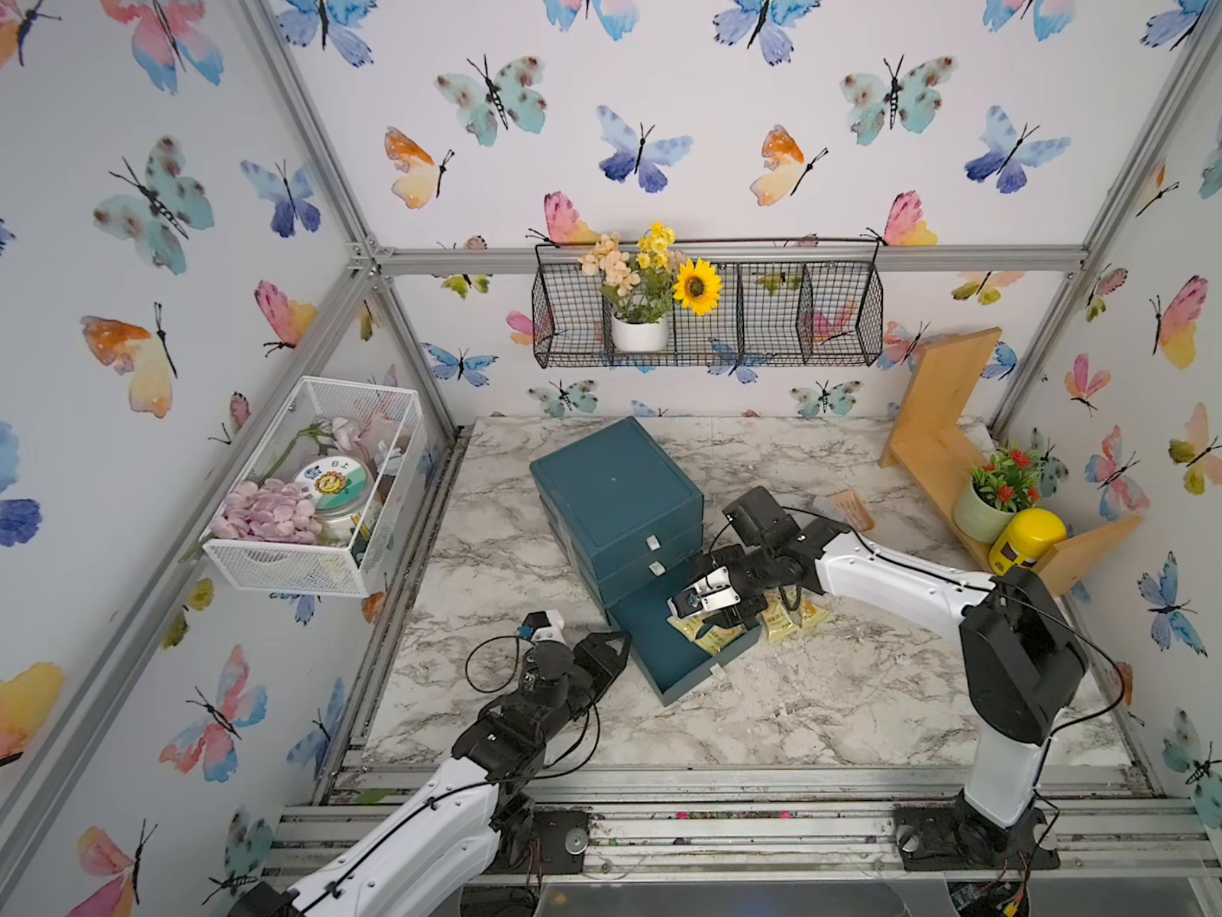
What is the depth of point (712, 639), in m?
0.914
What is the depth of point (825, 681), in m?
0.892
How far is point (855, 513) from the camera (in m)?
1.090
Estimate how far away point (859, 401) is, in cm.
122.6
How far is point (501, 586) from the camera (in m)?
1.000
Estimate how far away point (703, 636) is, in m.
0.916
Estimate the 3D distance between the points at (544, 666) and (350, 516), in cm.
28.5
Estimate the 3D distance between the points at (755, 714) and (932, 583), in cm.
42.9
